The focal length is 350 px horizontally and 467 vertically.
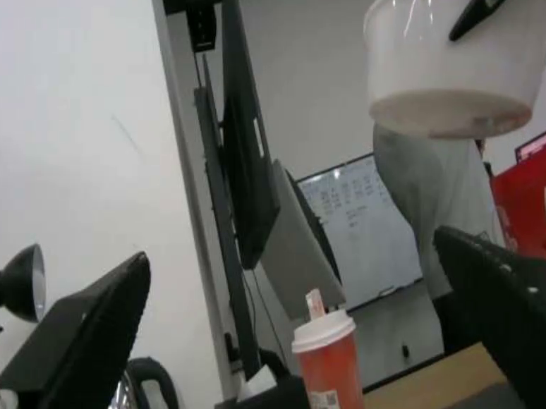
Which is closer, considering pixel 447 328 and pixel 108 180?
pixel 108 180

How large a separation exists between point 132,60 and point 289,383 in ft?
2.513

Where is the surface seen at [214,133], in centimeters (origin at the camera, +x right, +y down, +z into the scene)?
(-18.2, -16.6, 108.1)

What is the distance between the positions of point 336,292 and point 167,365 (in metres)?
1.256

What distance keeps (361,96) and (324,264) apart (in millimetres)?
2072

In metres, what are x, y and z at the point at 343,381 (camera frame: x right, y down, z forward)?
(0.088, 0.167, 0.429)

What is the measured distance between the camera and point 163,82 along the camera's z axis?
95.3 centimetres

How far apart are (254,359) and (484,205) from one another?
92.2 cm

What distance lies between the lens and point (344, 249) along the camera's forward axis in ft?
9.767

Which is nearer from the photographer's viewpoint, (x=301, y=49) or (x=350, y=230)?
(x=350, y=230)

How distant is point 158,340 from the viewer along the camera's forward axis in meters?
0.835

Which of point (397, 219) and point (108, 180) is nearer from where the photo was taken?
point (108, 180)

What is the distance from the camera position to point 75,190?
0.875 metres

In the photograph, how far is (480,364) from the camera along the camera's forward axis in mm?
807

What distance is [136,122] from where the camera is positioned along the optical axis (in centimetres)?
92.6

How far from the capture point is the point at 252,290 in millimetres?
3183

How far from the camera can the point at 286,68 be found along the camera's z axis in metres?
3.596
